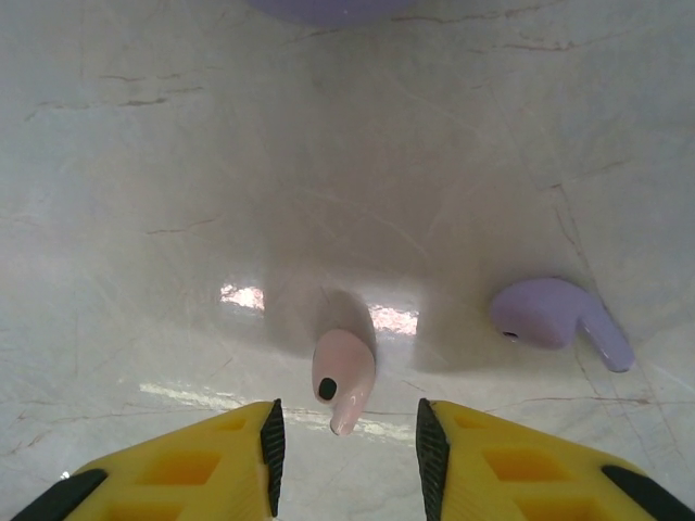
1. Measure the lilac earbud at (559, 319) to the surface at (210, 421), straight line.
About 6.8 cm apart.
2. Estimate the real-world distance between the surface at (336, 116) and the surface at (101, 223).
Straight line: 5.9 cm.
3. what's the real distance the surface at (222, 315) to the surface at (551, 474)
That's roughly 7.5 cm.
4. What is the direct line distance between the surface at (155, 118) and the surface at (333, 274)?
My estimate is 4.8 cm.
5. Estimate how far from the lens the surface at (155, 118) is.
The camera is 8.4 cm from the surface at (155, 118).
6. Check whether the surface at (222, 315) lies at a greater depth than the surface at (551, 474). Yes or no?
Yes
